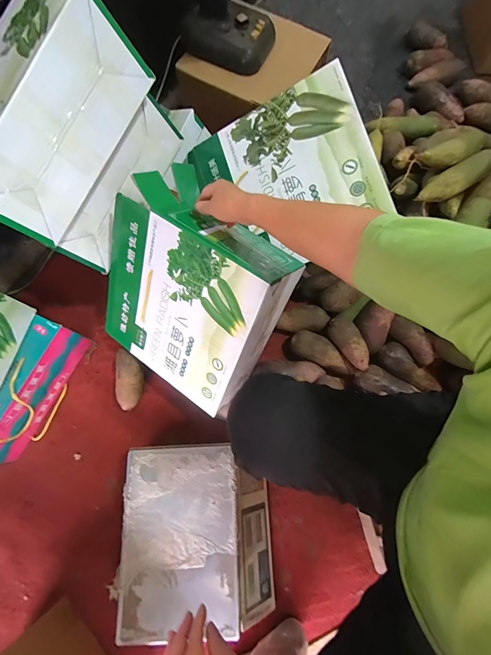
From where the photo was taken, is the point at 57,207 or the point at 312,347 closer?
the point at 57,207

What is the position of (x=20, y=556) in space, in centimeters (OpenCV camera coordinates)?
(-52.5, 53.4, 68.2)

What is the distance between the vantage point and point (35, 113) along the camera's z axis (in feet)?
1.425

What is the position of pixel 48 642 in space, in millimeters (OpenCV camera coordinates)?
(-367, 585, 544)

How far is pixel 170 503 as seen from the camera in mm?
611

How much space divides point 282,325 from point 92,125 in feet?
1.853

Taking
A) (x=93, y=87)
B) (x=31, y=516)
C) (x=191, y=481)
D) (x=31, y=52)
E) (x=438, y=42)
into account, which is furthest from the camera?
(x=438, y=42)

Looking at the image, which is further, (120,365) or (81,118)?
(120,365)

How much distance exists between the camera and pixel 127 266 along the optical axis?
609 mm

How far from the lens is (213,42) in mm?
829

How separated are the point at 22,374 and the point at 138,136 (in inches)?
22.24

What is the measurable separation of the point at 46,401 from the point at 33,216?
0.483 meters

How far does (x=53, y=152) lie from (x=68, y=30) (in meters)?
0.162

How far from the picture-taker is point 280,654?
1.691ft

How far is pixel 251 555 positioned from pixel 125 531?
0.886 ft

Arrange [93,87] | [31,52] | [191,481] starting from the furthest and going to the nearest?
[191,481] → [93,87] → [31,52]

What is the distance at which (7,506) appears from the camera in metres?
0.703

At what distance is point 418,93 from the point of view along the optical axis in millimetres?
1023

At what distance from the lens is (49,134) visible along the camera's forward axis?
1.492 ft

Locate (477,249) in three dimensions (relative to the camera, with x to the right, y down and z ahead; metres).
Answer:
(0.170, -0.057, 0.214)

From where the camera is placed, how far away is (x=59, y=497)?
707 mm
